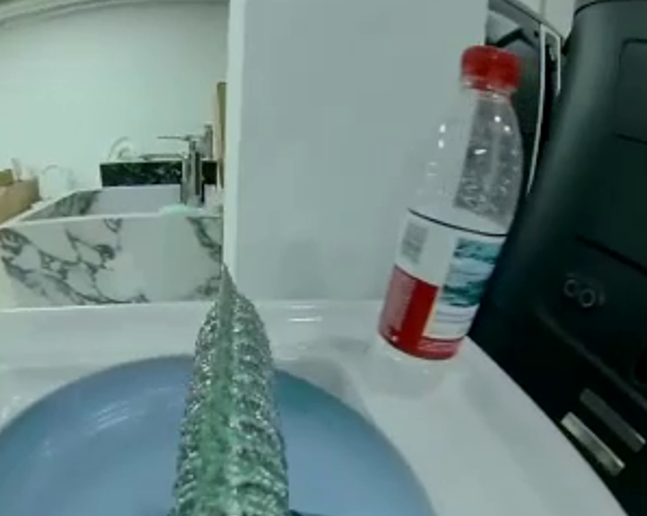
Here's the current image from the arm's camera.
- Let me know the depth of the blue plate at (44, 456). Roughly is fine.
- 12 centimeters
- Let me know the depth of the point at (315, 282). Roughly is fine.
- 38 centimeters
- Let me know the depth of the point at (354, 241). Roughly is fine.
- 37 centimeters
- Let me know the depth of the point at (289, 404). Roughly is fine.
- 21 centimeters
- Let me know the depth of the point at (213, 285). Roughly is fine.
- 65 centimeters
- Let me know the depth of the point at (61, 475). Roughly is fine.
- 12 centimeters
